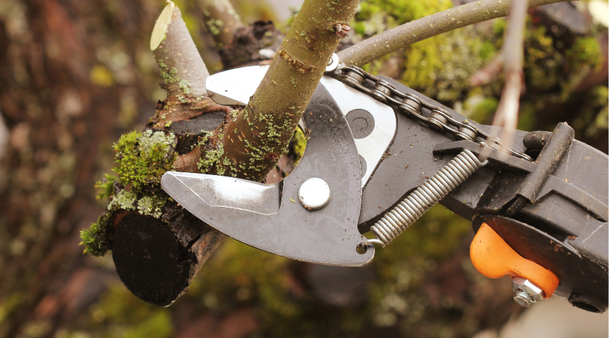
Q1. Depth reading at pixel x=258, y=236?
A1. about 17.4 centimetres

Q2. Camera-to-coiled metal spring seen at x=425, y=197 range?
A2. about 18.0 centimetres

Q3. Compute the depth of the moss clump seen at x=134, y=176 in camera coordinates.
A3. about 19.1 centimetres

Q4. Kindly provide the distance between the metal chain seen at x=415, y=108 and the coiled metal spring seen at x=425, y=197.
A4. about 4.0 centimetres

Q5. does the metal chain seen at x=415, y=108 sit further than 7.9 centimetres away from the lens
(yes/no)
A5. yes

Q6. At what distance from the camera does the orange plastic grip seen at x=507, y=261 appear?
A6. about 18.5 centimetres

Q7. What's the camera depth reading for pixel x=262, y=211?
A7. about 17.8 centimetres

